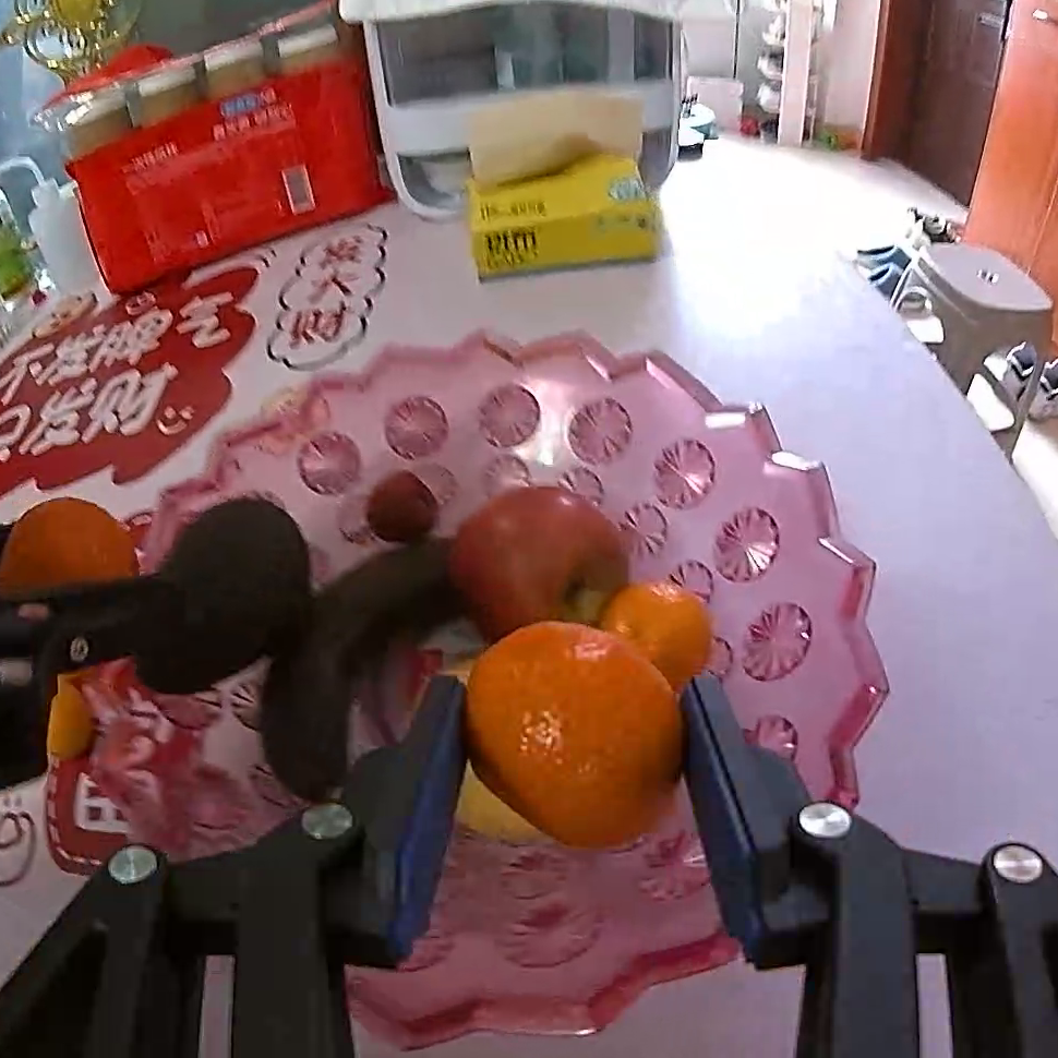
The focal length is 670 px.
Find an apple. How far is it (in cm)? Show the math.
Location: (537, 553)
Edges: (449, 574), (623, 541)
Apparent size = sqrt((623 - 449)^2 + (574 - 541)^2) = 177 px
Real size: about 6.5 cm
Depth = focal length * real size / apparent size = 670 * 6.5 / 177 = 24.6 cm
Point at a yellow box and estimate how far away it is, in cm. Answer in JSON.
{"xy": [585, 214], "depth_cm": 42.9}
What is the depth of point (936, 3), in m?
1.912
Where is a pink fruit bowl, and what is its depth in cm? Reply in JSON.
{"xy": [543, 938], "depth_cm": 16.0}
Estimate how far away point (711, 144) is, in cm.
64.8
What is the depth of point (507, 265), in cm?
45.1
